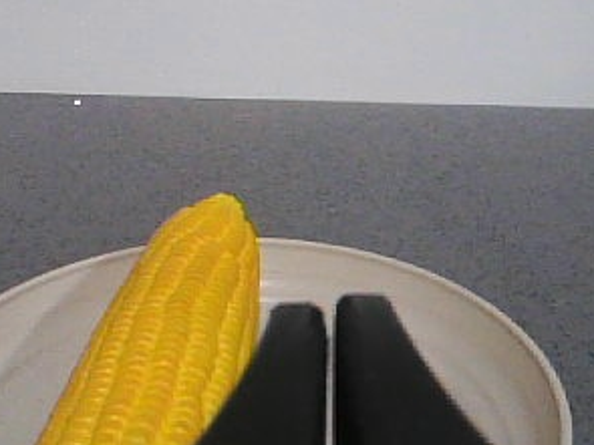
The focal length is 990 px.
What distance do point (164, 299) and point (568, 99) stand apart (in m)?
0.43

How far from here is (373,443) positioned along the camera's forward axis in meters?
0.09

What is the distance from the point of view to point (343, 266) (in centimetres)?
38.2

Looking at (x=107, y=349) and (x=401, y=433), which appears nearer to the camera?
(x=401, y=433)

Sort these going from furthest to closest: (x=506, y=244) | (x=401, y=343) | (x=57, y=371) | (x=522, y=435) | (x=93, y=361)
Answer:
(x=506, y=244) → (x=57, y=371) → (x=522, y=435) → (x=93, y=361) → (x=401, y=343)

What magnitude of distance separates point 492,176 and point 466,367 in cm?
21.7

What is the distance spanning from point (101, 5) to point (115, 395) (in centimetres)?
42.6

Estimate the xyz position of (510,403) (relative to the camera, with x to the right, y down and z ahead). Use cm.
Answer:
(6.7, 5.6, 31.5)

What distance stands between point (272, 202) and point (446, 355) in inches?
6.78

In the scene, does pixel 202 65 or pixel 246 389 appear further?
pixel 202 65

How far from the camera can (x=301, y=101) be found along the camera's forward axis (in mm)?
644

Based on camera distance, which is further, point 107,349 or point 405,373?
point 107,349

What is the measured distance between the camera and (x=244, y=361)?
30.1 centimetres

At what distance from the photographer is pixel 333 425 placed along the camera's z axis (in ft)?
0.33

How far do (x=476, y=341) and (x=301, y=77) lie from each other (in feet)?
1.13

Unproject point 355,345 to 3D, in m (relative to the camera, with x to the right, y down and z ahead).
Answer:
(0.006, 0.013, 0.105)

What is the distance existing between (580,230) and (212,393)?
0.26m

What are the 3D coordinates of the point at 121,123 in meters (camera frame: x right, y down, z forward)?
(-0.104, -0.059, 0.589)

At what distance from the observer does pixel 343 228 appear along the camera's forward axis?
0.47 meters

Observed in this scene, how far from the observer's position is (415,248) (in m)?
0.45

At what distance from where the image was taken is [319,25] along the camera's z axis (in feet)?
2.10

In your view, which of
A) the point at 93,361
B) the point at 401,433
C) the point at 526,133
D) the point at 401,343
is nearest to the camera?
the point at 401,433

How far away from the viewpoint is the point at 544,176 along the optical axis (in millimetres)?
538
